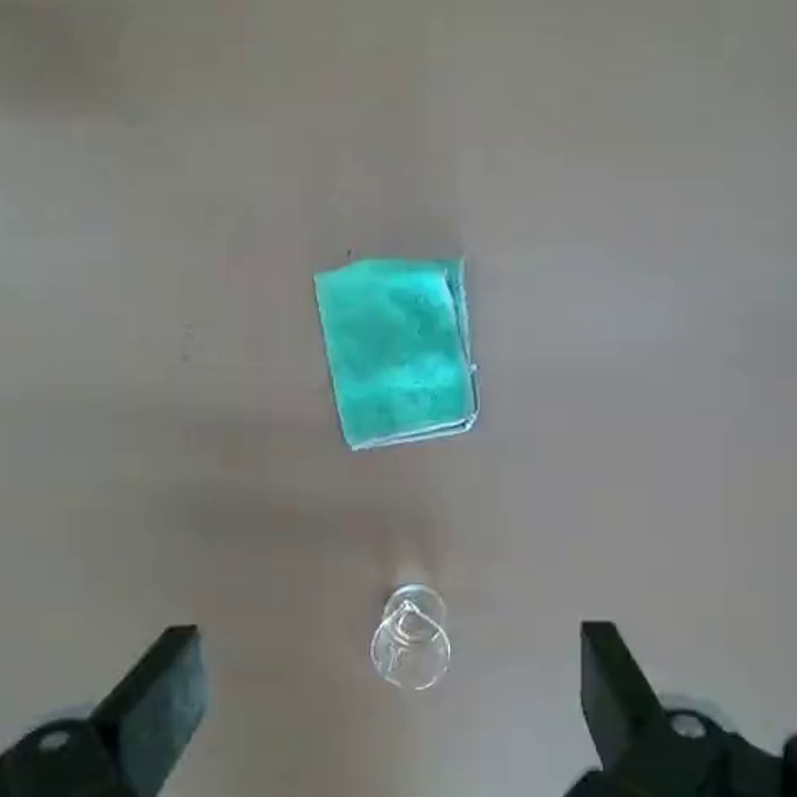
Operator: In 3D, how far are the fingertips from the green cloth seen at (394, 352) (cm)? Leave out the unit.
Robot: 38
